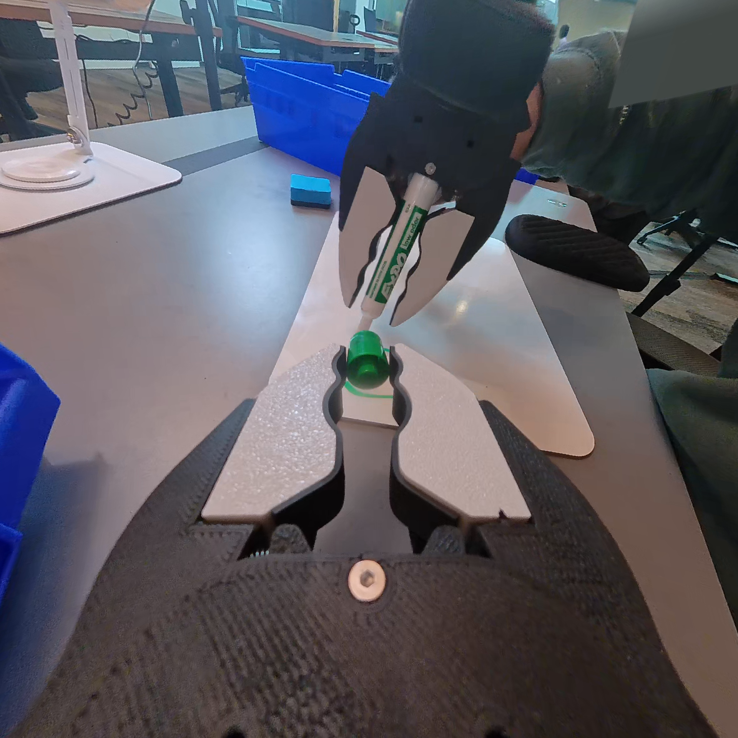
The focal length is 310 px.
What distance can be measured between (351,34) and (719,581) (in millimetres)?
5029

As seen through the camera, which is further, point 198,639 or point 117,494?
point 117,494

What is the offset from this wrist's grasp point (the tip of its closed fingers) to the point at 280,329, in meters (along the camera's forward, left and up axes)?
(0.100, 0.069, 0.023)

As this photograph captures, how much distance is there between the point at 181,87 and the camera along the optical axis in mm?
3439

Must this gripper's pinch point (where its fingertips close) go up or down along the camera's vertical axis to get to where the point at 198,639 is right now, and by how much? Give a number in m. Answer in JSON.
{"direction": "down", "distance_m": 0.047}

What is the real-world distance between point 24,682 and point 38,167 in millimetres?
448

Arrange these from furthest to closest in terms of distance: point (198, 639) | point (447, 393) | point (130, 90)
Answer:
1. point (130, 90)
2. point (447, 393)
3. point (198, 639)

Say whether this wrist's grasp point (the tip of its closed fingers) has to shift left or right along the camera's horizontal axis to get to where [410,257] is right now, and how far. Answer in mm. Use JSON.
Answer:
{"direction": "right", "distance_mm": 47}

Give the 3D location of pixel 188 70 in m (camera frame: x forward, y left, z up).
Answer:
(4.037, 2.358, 3.886)

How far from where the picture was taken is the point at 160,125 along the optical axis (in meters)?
0.509

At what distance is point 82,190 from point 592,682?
1.614ft

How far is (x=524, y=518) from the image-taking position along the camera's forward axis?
0.208 ft

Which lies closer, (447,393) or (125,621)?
(125,621)

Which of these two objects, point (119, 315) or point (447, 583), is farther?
point (119, 315)

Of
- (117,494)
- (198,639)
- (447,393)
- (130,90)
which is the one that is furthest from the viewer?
(130,90)

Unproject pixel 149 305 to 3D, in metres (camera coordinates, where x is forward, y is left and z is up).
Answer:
(0.237, 0.168, 0.049)

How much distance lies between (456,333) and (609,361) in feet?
0.481

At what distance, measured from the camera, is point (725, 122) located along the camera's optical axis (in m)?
0.208

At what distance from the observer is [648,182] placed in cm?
24.1

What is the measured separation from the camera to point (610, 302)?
0.362 meters

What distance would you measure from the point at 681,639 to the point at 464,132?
0.894 feet

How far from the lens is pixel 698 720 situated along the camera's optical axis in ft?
0.133

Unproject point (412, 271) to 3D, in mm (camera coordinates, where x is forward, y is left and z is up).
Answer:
(215, -30, 68)

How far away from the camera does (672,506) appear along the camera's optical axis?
19.6 cm

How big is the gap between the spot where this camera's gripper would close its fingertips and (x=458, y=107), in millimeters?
132

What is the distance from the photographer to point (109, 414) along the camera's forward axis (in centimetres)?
17.6

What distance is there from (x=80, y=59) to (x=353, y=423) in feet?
6.835
